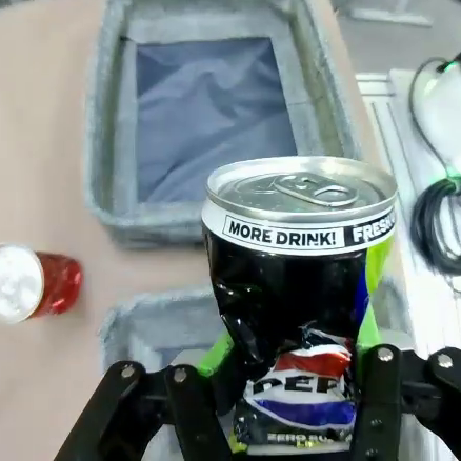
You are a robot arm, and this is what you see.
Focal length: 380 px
If the red can at (25, 284) tows the dark can at (299, 226) behind it, which way is the pair heading in the image, left or right?
A: right
B: left
B
Would the dark can at (299, 226) need a longer hook than the red can at (25, 284) to pull it in to the camera?
A: yes
B: no
B
Does hugging the left side of the frame give less or more clearance from the red can at (25, 284) than hugging the right side?
A: more
B: less
B
